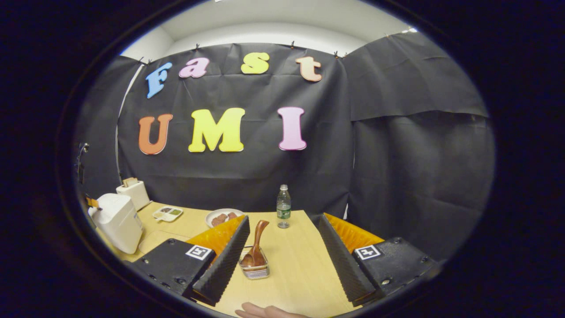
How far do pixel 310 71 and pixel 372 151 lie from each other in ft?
2.672

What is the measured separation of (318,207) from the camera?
0.954 m

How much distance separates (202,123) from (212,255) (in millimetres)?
901

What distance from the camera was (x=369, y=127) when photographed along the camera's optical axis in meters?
0.758

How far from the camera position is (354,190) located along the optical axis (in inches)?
35.27

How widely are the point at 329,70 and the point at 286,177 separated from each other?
3.392 feet

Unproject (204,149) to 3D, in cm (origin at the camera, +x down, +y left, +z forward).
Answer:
(-8.3, 47.4, 78.5)

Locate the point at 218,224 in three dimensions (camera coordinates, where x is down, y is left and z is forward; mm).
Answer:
(328, 289, 551)

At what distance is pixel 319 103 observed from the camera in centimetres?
89.2

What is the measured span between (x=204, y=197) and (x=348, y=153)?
103.0 cm

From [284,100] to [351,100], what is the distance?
518 millimetres

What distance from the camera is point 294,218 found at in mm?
674

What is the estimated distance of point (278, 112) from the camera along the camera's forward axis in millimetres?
873

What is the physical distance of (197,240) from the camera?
3.25 inches

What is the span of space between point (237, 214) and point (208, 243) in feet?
2.100

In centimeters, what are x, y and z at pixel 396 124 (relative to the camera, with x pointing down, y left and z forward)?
(-22.3, -62.0, 55.3)

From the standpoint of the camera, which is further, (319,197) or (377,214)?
(319,197)

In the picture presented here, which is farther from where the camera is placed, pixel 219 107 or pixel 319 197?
pixel 319 197

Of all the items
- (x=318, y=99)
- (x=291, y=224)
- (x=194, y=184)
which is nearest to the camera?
(x=291, y=224)

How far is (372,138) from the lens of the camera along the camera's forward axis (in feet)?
2.430

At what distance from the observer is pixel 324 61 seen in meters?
0.909

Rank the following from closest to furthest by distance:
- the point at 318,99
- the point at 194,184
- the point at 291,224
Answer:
1. the point at 291,224
2. the point at 194,184
3. the point at 318,99
